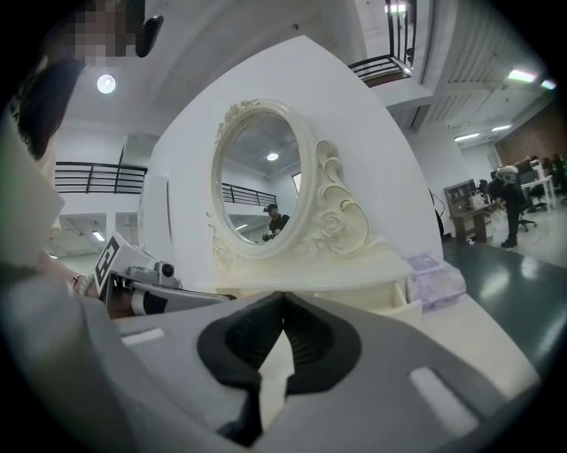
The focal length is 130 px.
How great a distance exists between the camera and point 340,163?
33.7 centimetres

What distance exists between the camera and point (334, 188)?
32.3cm

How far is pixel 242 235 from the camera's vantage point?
558 mm

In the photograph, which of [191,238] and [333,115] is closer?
[333,115]

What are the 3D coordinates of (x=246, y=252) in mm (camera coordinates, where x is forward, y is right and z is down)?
(486, -141, 96)

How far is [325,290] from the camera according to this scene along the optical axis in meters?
0.218

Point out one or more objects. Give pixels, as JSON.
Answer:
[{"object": "lilac box", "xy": [433, 271]}, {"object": "drawer", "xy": [408, 306]}]

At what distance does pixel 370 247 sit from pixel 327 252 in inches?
4.39

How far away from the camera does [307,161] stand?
34.7 cm

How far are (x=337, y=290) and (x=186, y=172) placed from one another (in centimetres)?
119.0

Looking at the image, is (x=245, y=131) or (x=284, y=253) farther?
(x=245, y=131)

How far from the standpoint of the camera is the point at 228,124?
0.520m

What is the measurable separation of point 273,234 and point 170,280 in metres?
0.354

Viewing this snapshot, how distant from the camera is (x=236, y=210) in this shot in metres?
0.583

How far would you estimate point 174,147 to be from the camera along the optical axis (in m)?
1.096

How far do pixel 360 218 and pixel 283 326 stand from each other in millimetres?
289

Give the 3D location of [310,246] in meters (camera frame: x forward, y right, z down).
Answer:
(0.373, 0.074, 0.055)

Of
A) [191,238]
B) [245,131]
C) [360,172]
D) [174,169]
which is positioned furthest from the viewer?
[174,169]
